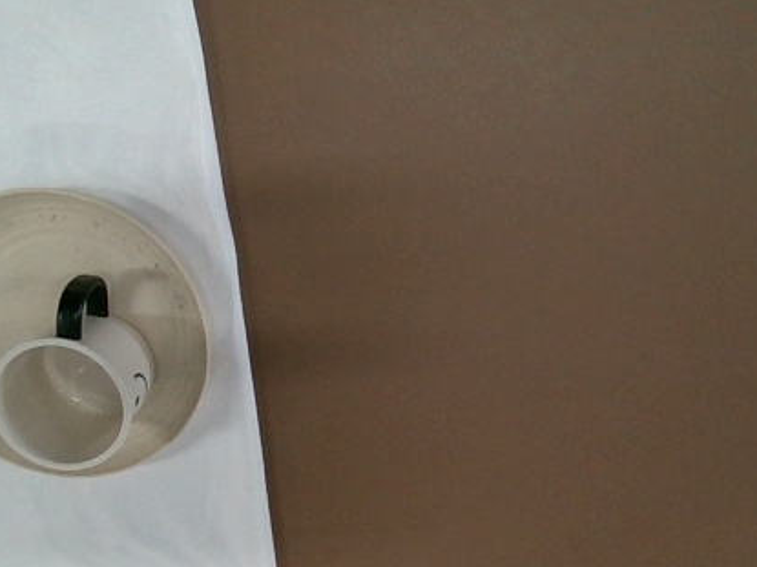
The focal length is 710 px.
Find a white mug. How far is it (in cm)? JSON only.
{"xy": [64, 396], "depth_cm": 56.0}
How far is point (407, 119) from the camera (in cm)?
50.4
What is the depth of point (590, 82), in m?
0.50
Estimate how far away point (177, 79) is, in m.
0.49
